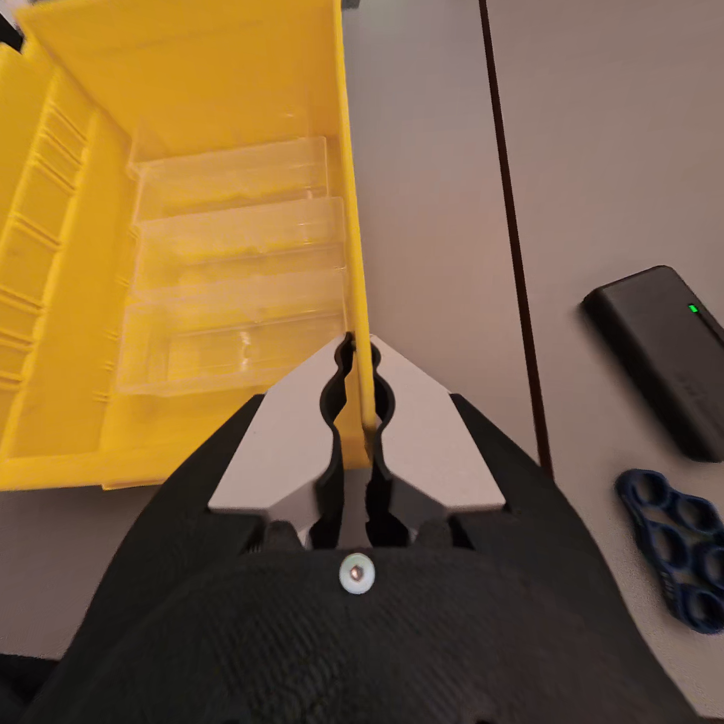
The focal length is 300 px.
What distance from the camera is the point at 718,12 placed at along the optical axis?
0.307 m

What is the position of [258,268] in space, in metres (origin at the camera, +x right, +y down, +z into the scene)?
(-0.082, -0.074, 0.241)

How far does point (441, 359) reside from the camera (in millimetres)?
209

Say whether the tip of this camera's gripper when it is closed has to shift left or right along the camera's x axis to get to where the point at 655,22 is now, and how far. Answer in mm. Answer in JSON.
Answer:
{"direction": "right", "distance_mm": 302}

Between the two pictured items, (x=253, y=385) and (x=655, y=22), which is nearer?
(x=253, y=385)

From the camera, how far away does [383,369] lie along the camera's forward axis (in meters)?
0.107

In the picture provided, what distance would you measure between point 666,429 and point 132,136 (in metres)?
0.471

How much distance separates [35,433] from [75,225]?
0.140m

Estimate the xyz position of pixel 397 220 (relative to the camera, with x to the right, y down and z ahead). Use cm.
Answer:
(2.9, -11.4, 24.5)

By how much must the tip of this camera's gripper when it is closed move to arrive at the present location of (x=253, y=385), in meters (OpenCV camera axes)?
(-0.074, 0.029, 0.060)

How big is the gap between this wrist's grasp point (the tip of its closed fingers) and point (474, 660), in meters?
0.125

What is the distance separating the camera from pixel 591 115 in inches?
11.07

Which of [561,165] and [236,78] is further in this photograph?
[561,165]

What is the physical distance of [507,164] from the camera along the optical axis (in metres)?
0.274

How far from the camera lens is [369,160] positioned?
266 millimetres

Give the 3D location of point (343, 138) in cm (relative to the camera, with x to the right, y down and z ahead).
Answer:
(-0.9, -10.5, 14.3)

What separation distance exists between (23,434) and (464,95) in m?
0.416

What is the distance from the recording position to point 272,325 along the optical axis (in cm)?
22.6

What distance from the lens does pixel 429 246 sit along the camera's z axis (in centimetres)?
23.5

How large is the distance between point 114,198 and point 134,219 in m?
0.019

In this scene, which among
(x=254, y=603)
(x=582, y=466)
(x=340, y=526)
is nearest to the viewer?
(x=254, y=603)

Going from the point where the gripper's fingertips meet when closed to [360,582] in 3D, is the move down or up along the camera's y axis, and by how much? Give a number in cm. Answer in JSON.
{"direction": "down", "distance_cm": 5.2}

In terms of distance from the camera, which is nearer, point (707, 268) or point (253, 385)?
point (253, 385)

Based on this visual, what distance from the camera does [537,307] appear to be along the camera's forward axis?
0.241m

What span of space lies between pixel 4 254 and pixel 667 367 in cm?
41.1

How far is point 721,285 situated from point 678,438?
0.127 meters

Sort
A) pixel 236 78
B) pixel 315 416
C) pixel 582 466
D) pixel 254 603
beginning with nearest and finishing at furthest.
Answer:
pixel 254 603 < pixel 315 416 < pixel 582 466 < pixel 236 78
